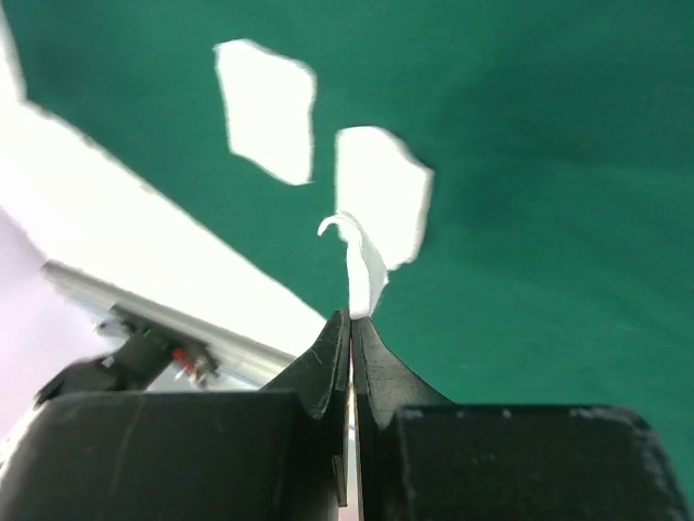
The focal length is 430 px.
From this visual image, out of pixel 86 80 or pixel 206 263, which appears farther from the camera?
pixel 206 263

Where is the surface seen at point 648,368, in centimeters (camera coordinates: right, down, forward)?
(14.3, 4.9, 20.5)

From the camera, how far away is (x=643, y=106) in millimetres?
140

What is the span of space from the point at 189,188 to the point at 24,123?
21.8 centimetres

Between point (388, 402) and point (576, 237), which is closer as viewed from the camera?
point (388, 402)

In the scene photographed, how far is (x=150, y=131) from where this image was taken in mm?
296

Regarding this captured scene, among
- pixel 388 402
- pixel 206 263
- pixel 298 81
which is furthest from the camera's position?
pixel 206 263

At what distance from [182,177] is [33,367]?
64.1 centimetres

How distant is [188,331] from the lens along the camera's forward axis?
522 mm

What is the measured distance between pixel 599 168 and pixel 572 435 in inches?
6.17

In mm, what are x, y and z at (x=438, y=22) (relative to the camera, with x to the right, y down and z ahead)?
(30, -90, 155)

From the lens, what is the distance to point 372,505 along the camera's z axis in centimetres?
6.2

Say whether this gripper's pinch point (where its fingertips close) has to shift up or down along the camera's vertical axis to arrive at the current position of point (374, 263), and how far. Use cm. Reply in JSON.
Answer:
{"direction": "up", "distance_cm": 1.9}

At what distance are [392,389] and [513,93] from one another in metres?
0.13

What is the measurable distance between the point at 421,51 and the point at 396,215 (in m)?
0.08

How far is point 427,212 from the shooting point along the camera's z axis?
0.21m

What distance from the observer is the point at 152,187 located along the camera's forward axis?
0.35 meters

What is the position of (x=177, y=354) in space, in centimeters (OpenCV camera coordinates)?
(-24.3, 11.9, 57.8)

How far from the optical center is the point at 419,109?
0.18 meters

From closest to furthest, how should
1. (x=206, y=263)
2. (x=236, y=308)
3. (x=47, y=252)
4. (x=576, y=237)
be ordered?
1. (x=576, y=237)
2. (x=206, y=263)
3. (x=236, y=308)
4. (x=47, y=252)

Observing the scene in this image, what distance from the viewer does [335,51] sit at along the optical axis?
184mm

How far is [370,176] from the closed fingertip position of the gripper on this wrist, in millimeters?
93

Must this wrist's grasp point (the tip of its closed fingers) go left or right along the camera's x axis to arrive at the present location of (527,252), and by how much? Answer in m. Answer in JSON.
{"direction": "right", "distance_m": 0.082}

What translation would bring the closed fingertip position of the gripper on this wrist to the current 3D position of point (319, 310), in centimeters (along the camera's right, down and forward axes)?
(-2.7, 1.6, 18.4)

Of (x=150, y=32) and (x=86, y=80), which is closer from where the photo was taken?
(x=150, y=32)

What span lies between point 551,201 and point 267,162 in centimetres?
15.8

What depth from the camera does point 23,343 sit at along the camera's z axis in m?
0.71
